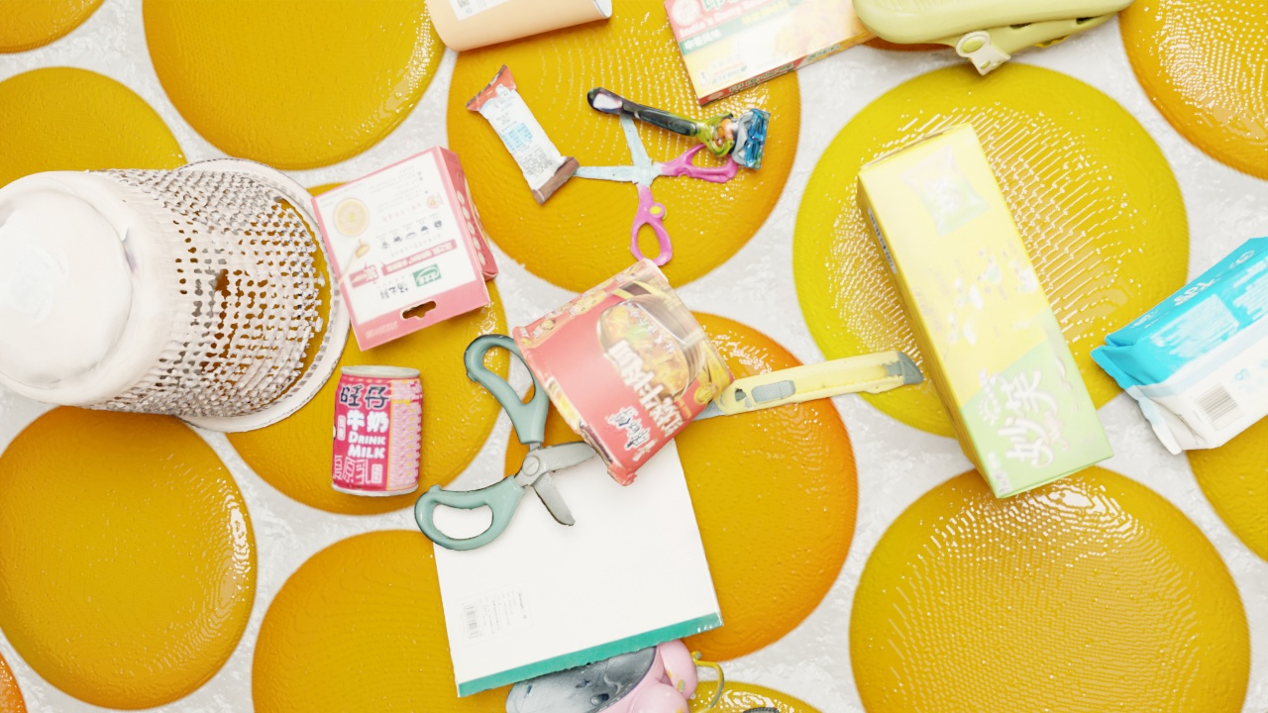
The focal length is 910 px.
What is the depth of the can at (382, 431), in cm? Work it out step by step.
Edge pixels: (376, 366), (376, 496)
Physical size: about 10.1 cm
Size in pixels = 496 - 366 = 130 px
Distance from the camera = focal length * physical size / size in pixels = 910 * 10.1 / 130 = 70.7 cm
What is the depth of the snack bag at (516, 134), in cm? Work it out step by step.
Edge pixels: (486, 85), (561, 186)
Physical size: about 9.6 cm
Size in pixels = sqrt((561 - 486)^2 + (186 - 85)^2) = 126 px
Distance from the camera = focal length * physical size / size in pixels = 910 * 9.6 / 126 = 69.3 cm
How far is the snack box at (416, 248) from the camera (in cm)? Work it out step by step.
Edge pixels: (383, 167), (438, 322)
Physical size: about 12.8 cm
Size in pixels = sqrt((438 - 383)^2 + (322 - 167)^2) = 164 px
Distance from the camera = focal length * physical size / size in pixels = 910 * 12.8 / 164 = 71.0 cm
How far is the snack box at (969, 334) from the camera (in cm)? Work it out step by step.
Edge pixels: (905, 147), (1049, 483)
Physical size: about 23.4 cm
Size in pixels = sqrt((1049 - 905)^2 + (483 - 147)^2) = 366 px
Distance from the camera = focal length * physical size / size in pixels = 910 * 23.4 / 366 = 58.2 cm
